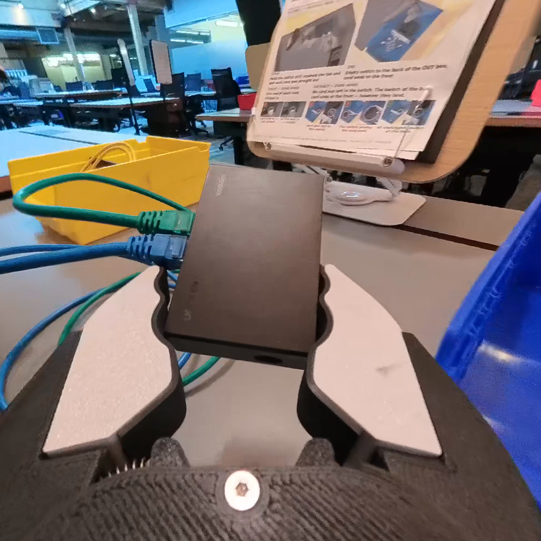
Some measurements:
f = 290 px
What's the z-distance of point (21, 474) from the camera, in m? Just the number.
0.049
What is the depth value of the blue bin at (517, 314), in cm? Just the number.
30.3
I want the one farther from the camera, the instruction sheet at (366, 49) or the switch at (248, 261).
instruction sheet
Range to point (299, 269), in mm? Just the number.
112
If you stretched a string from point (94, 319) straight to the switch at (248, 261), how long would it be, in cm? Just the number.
5.6
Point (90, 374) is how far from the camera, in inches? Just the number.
2.7
